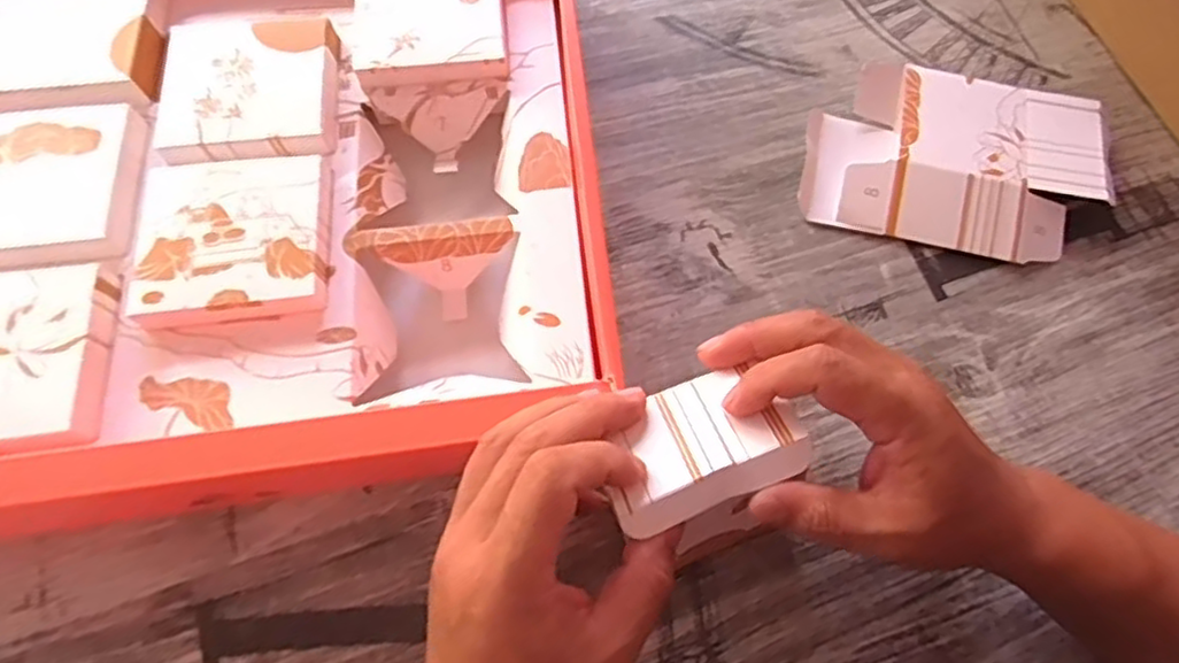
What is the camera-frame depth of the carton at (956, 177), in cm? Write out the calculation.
Edges: (806, 135), (1114, 193)
Real span across the view: about 20.3 cm
Span in the image = sqrt((1114 - 806)^2 + (193 - 135)^2) = 313 px
Focal length: about 750 px
Depth = focal length * real span / span in the image = 750 * 20.3 / 313 = 48.6 cm
